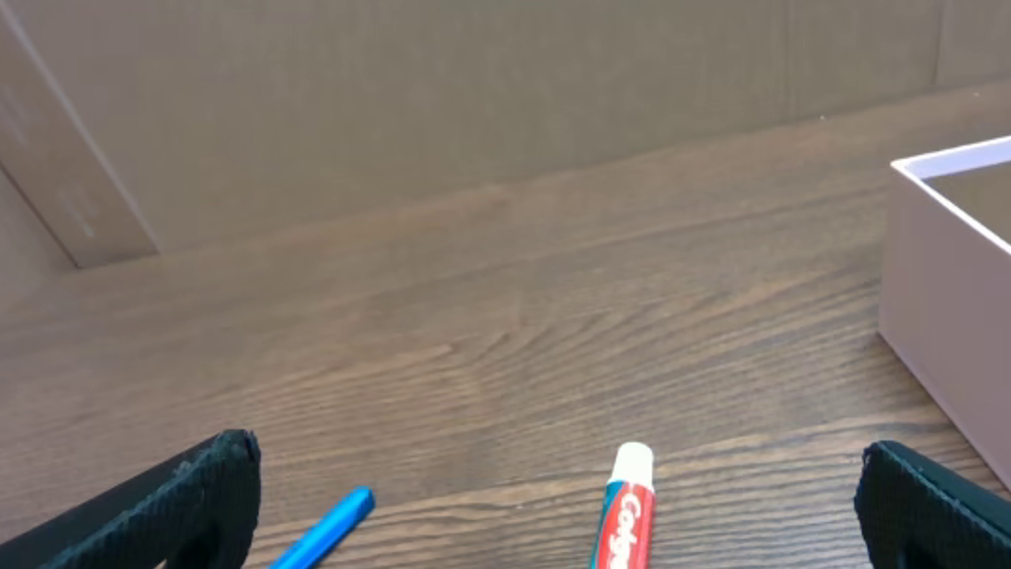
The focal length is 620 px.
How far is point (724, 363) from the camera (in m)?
0.34
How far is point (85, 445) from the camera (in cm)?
39.3
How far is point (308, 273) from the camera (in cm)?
53.7
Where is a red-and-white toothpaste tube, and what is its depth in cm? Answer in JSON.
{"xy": [626, 520], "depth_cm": 24.9}
